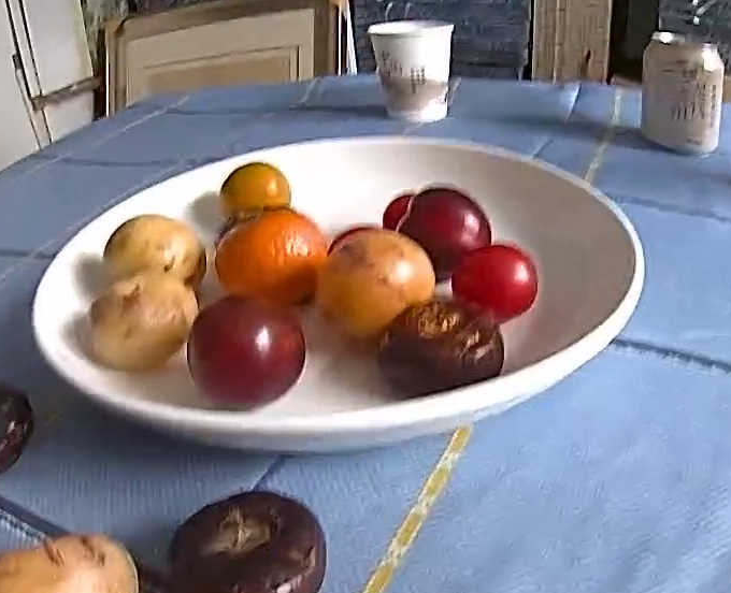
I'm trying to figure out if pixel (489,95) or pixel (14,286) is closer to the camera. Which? Pixel (14,286)
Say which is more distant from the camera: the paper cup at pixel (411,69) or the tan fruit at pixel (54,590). The paper cup
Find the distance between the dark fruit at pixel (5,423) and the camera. ~209 millimetres
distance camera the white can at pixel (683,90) ~451 millimetres
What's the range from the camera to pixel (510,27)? ~1321 millimetres
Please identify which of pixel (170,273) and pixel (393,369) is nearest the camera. Pixel (393,369)
